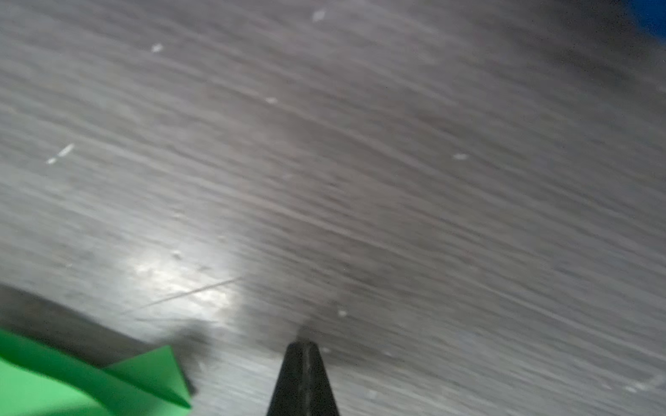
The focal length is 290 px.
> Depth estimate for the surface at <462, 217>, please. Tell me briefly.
About 9.1 cm.
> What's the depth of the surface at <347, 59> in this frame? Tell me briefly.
Approximately 7.7 cm.
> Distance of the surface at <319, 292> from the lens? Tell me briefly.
I'd say 9.4 cm.
